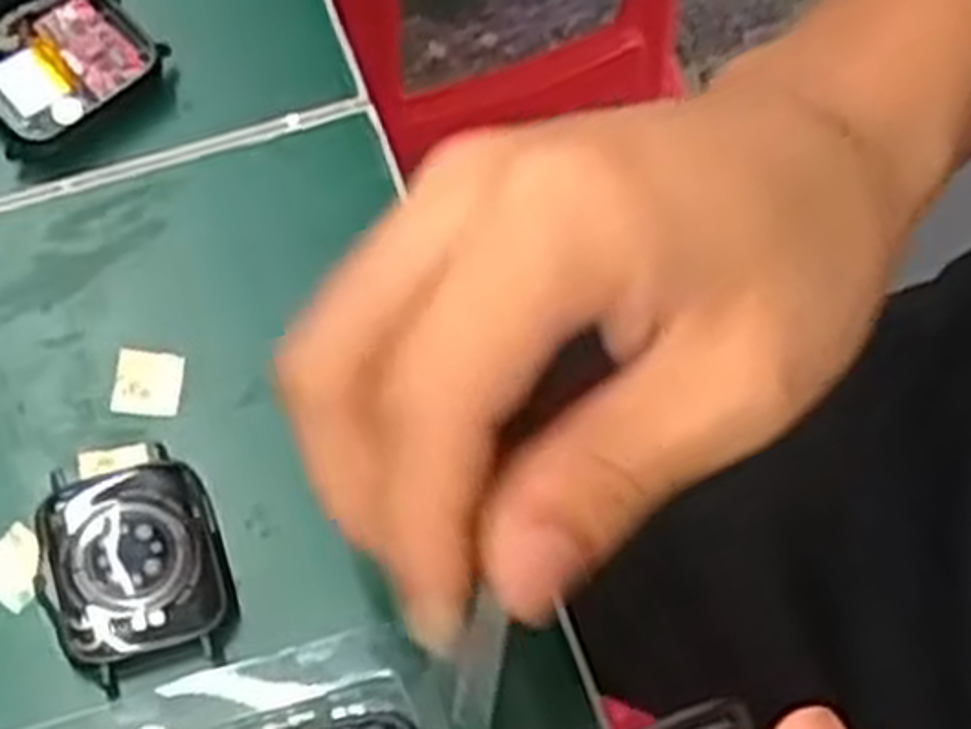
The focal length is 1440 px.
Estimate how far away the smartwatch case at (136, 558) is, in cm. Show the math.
Edge pixels: (53, 484), (117, 693)
Physical size: about 4.7 cm
Size in pixels = sqrt((117 - 53)^2 + (693 - 484)^2) = 219 px
Distance from the camera = focal length * physical size / size in pixels = 1440 * 4.7 / 219 = 30.9 cm
